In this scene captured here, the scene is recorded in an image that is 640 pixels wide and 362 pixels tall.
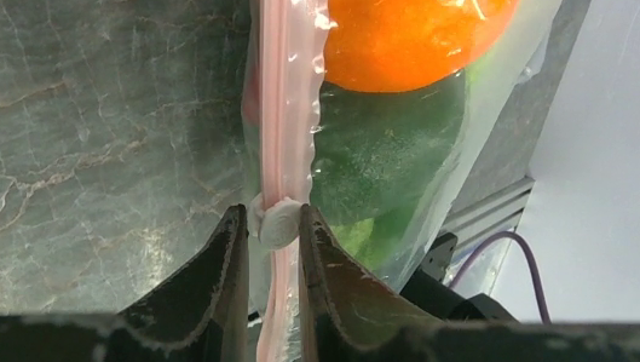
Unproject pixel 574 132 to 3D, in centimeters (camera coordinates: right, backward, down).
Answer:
(30.8, -65.8, -6.0)

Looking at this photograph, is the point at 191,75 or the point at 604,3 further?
the point at 604,3

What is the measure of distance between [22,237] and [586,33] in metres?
0.627

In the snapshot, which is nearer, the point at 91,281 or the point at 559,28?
the point at 91,281

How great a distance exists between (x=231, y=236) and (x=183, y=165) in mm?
149

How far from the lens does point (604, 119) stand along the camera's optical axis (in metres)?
0.633

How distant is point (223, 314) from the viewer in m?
0.078

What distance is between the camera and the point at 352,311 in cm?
7.8

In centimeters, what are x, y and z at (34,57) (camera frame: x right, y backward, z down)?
(-10.3, -17.8, -4.4)

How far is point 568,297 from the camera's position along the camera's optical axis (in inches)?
28.09

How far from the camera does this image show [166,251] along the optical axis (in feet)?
0.888

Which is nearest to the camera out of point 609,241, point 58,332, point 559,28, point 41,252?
point 58,332

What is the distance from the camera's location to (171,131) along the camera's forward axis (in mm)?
238

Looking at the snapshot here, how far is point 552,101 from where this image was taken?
0.635m

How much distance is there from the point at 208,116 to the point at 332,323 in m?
0.196

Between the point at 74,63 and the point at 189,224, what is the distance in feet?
0.363

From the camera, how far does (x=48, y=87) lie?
0.187m

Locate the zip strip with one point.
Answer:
[286, 40]
